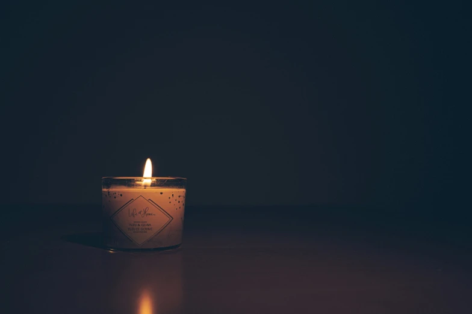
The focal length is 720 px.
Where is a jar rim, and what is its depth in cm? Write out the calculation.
Pixel: (144, 178)
Edge pixels: (102, 178), (186, 178)
Size in pixels = 186 - 102 = 84 px
Physical size: about 8.2 cm
Depth = focal length * physical size / size in pixels = 720 * 8.2 / 84 = 70.3 cm
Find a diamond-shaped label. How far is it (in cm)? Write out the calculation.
Pixel: (141, 219)
Edge pixels: (111, 220), (173, 218)
Size in pixels = sqrt((173 - 111)^2 + (220 - 218)^2) = 62 px
Physical size: about 5.9 cm
Depth = focal length * physical size / size in pixels = 720 * 5.9 / 62 = 68.5 cm
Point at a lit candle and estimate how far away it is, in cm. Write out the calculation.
Pixel: (142, 211)
Edge pixels: (104, 216), (185, 204)
Size in pixels = sqrt((185 - 104)^2 + (216 - 204)^2) = 82 px
Physical size: about 7.9 cm
Depth = focal length * physical size / size in pixels = 720 * 7.9 / 82 = 69.4 cm
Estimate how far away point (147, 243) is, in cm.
69.6
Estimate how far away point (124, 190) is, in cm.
69.3
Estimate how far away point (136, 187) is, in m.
0.70
